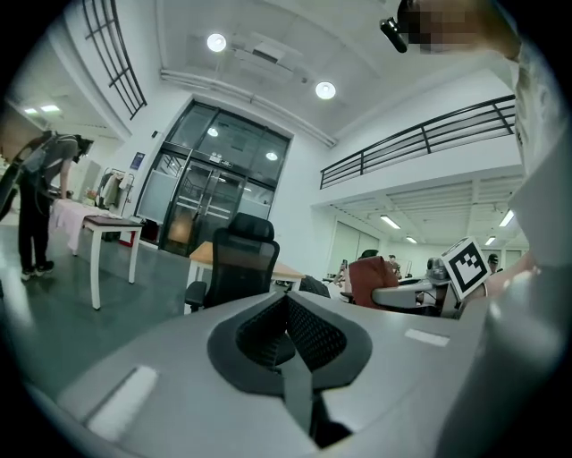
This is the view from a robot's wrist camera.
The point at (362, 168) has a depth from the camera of 2.795 m.
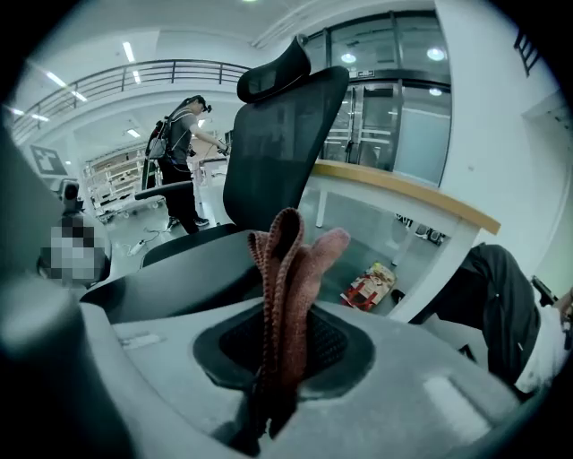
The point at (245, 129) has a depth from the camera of 0.436 m.
